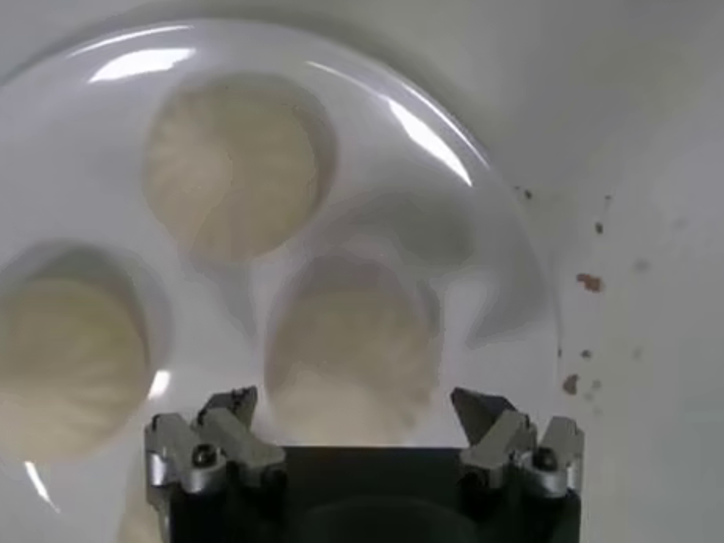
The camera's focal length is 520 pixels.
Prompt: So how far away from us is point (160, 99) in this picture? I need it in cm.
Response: 23.9 centimeters

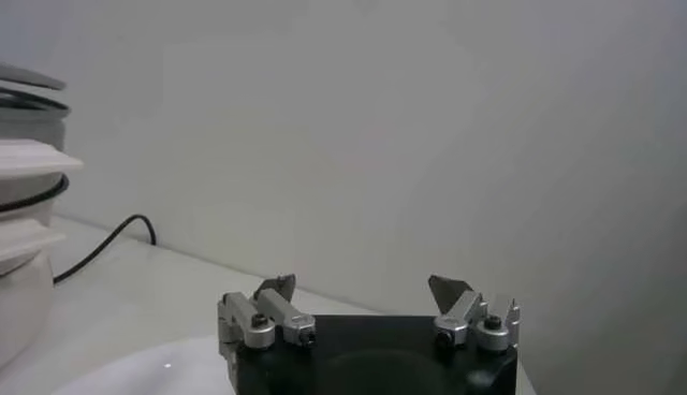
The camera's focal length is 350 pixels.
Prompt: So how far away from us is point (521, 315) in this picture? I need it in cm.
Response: 51.8 centimeters

